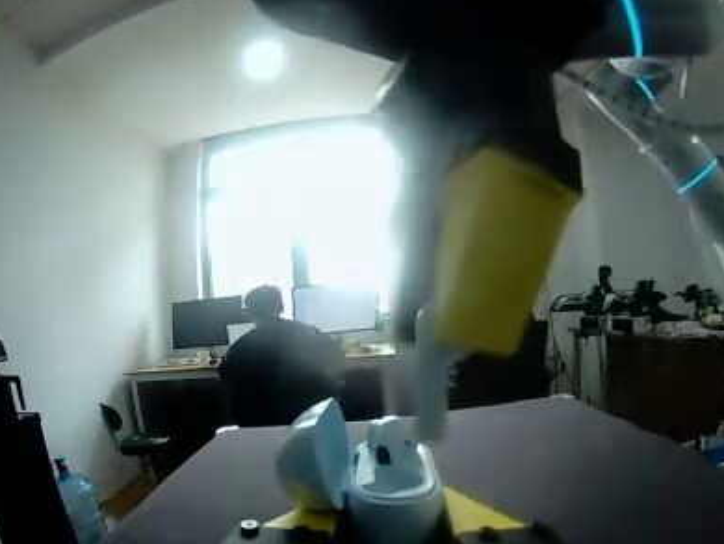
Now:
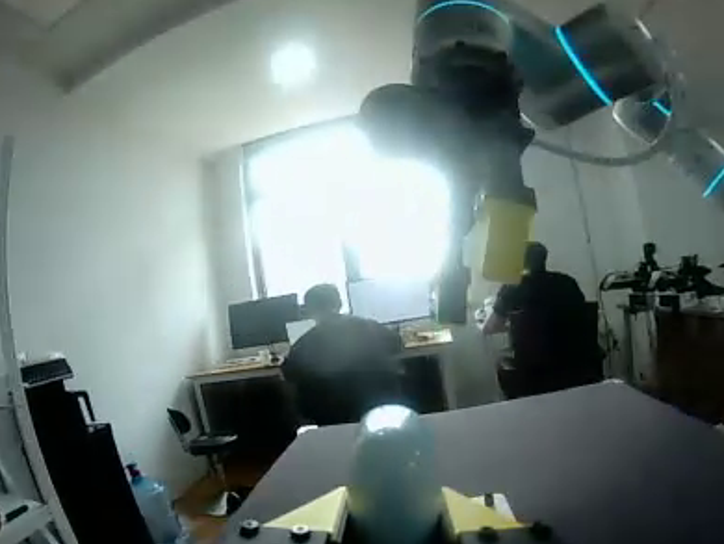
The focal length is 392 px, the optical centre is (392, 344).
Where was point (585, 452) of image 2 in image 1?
[533, 468]
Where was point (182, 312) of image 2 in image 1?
[125, 306]
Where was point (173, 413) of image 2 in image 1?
[106, 409]
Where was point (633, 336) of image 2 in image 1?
[582, 360]
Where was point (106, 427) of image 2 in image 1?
[35, 417]
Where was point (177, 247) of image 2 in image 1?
[126, 238]
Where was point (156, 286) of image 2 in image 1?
[101, 276]
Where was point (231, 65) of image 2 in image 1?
[202, 55]
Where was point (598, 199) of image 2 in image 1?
hidden
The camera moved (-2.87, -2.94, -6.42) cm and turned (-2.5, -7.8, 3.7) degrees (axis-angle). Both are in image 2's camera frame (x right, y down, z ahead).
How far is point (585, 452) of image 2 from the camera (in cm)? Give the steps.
Match in image 1: (533, 468)
Lens distortion: too large to triangulate
Estimated depth ~ 46.5 cm
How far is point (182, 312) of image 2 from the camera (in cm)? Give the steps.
Match in image 1: (125, 306)
Lens distortion: too large to triangulate
Estimated depth ~ 241.0 cm
